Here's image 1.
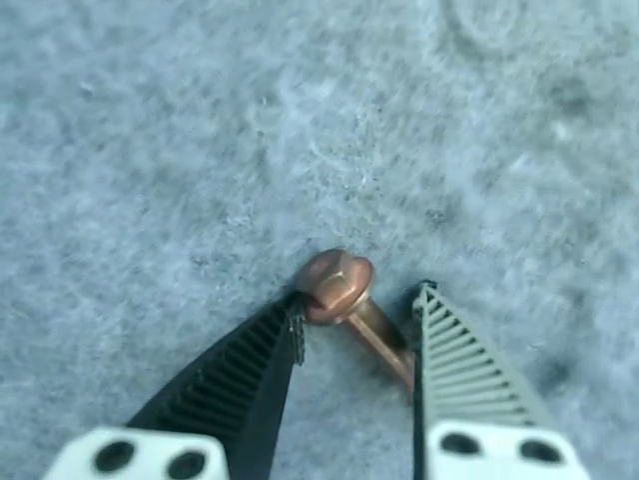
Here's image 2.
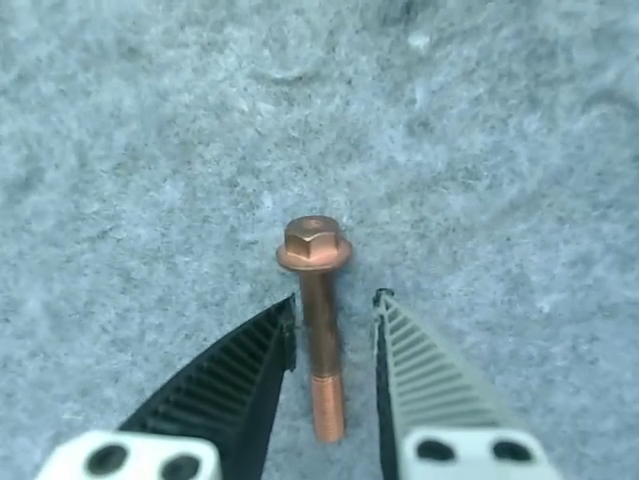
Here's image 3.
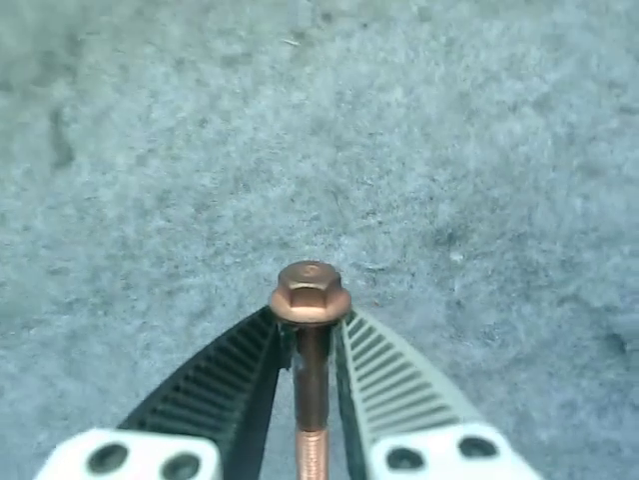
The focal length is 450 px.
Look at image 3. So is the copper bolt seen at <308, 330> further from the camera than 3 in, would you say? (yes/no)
yes

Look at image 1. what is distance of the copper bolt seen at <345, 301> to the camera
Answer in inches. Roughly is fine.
4 in

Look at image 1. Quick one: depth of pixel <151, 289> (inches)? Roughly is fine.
4 in

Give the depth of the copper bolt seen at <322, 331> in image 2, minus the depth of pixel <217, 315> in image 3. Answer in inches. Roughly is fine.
-3 in

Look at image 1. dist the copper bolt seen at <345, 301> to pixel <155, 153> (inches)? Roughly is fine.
2 in

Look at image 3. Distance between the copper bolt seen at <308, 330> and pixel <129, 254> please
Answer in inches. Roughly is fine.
5 in

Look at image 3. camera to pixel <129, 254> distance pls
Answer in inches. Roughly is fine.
8 in

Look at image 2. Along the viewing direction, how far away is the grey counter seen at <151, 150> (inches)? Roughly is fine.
5 in

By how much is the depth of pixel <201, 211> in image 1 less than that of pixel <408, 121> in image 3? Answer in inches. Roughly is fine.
3 in

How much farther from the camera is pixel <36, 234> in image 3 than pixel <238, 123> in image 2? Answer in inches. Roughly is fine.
4 in

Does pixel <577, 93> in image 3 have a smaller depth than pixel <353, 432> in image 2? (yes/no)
no

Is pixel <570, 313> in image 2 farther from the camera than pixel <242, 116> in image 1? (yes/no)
yes

